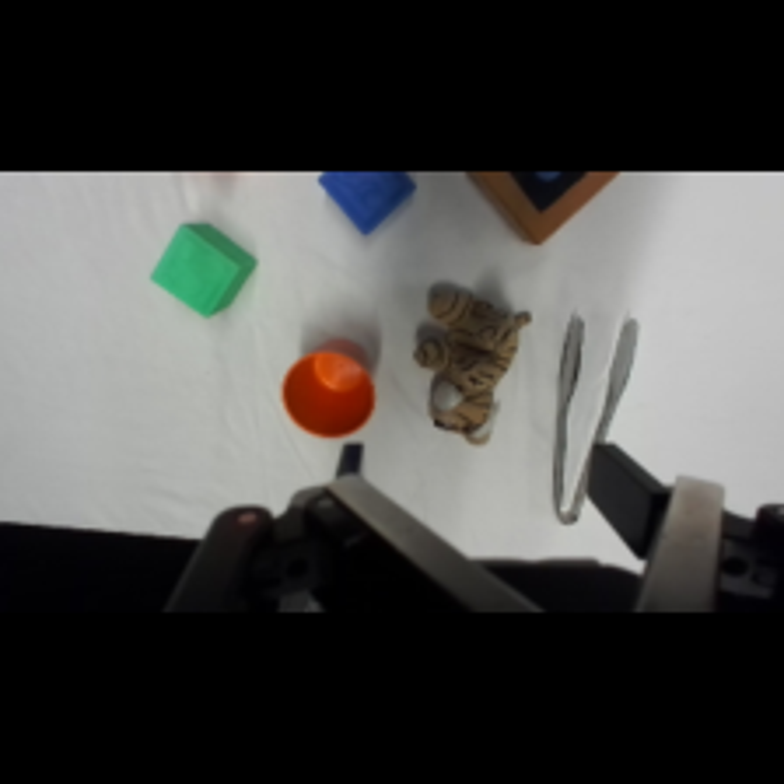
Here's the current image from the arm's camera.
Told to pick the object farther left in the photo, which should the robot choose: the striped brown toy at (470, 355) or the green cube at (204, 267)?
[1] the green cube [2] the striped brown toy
1
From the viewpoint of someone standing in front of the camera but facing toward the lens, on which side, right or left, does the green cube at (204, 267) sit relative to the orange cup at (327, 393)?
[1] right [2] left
1
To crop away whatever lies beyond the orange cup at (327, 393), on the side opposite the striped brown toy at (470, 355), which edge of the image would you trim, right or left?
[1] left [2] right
1
